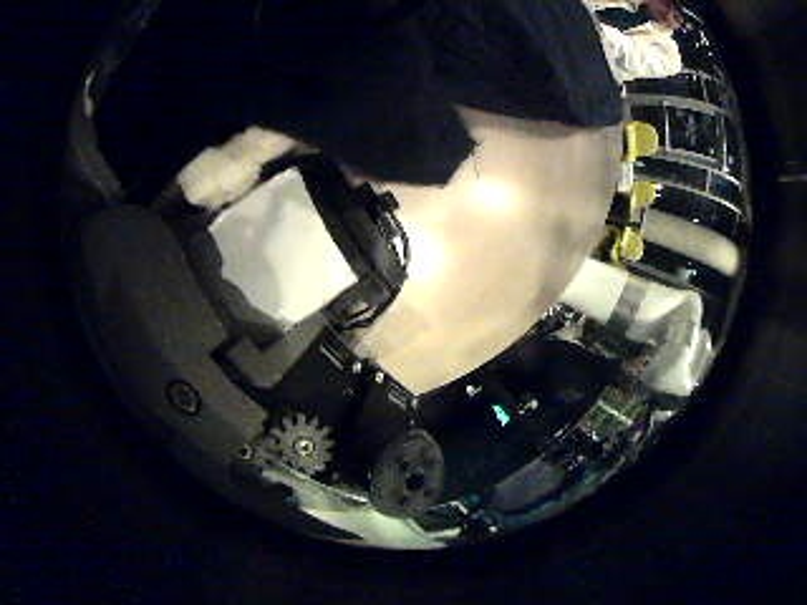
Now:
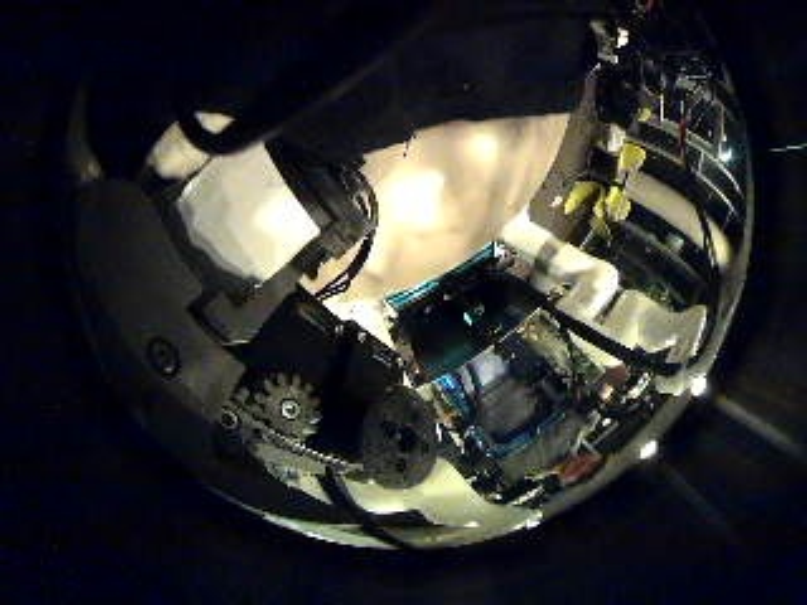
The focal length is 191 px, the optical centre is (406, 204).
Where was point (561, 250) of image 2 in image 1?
[648, 291]
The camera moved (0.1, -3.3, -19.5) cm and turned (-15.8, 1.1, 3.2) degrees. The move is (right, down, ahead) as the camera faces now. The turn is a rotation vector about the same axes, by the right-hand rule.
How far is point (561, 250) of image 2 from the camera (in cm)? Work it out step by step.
Same point in image 1: (648, 291)
Lens distortion: too large to triangulate
Depth by eye ≈ 34.9 cm
